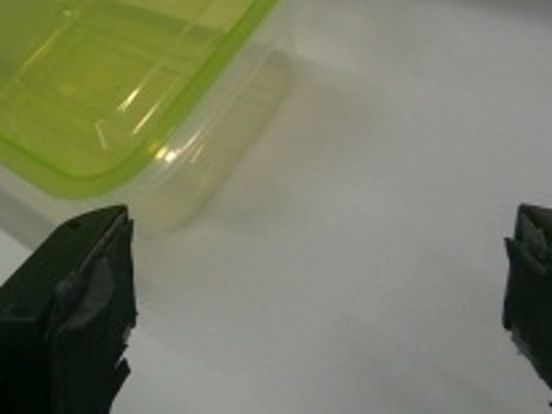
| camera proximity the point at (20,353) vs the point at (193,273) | the point at (20,353) |
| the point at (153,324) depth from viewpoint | 18.5cm |
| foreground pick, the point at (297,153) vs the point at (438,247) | the point at (438,247) |
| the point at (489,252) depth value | 16.6cm |
